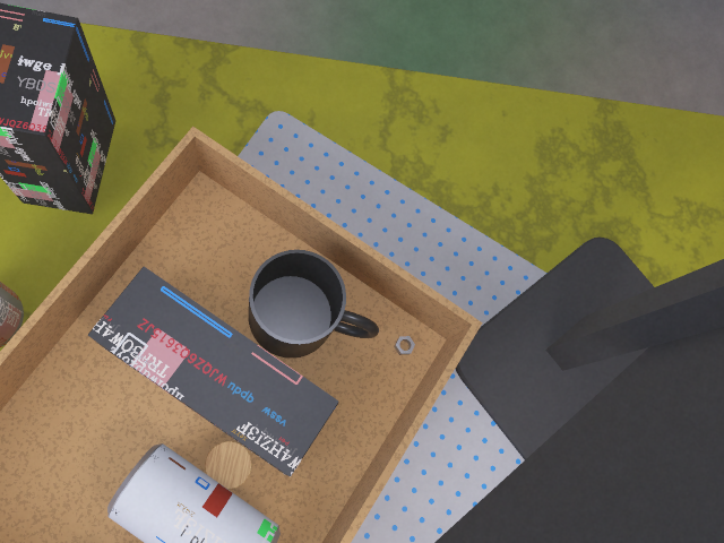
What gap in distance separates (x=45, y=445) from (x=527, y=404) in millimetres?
425

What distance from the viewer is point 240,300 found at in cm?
60.8

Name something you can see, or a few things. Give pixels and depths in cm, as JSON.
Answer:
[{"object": "monitor", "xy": [670, 414], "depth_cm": 36.5}, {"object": "box", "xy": [215, 370], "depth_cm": 52.0}]

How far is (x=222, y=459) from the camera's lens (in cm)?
54.8

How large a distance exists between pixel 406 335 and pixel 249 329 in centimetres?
14.7

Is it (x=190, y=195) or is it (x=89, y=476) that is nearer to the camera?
(x=89, y=476)

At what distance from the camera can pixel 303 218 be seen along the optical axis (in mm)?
583

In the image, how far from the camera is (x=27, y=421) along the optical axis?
54.9 centimetres

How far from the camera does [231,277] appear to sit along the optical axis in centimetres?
61.3

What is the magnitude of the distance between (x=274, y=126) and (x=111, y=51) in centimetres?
17.9

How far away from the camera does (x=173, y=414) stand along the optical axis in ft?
1.874

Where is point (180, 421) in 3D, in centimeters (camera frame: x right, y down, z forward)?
(-15.7, 13.0, 57.1)

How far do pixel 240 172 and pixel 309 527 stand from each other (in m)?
0.311

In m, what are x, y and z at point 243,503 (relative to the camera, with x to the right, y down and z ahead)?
(-0.093, 0.182, 0.518)

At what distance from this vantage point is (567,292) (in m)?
0.661

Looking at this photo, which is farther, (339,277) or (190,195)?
(190,195)

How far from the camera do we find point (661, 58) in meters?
1.625
